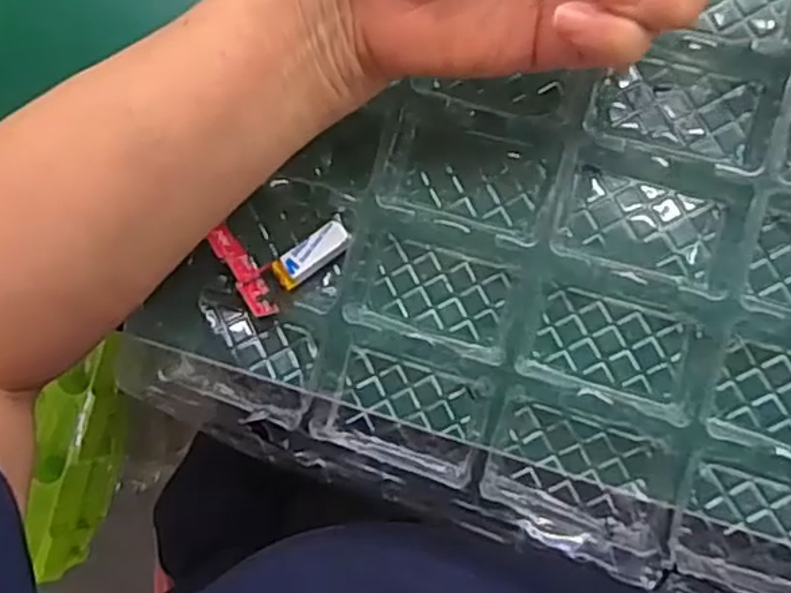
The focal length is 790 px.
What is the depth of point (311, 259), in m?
0.311
